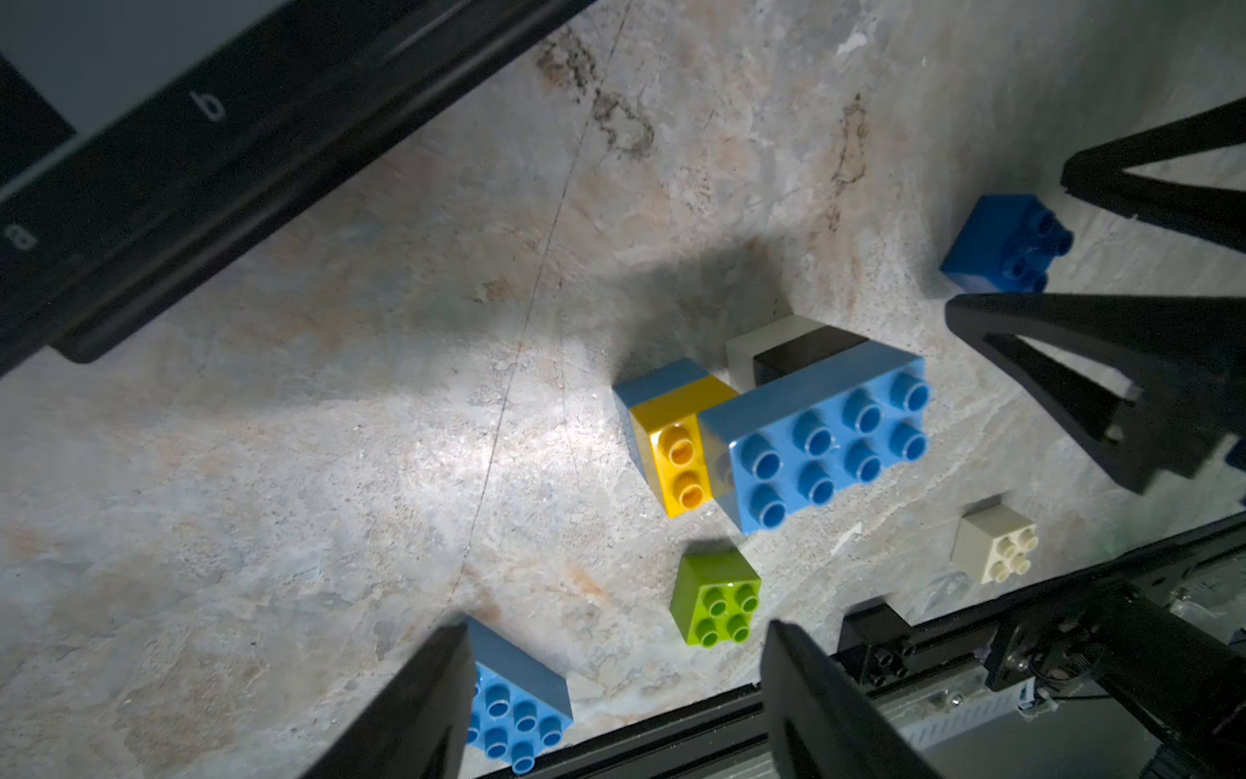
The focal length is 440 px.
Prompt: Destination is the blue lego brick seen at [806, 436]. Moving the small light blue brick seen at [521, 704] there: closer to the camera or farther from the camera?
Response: Closer.

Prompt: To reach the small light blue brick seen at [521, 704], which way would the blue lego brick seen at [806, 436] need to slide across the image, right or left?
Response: Left.

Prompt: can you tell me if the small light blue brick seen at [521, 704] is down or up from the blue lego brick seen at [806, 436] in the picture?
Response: Down.

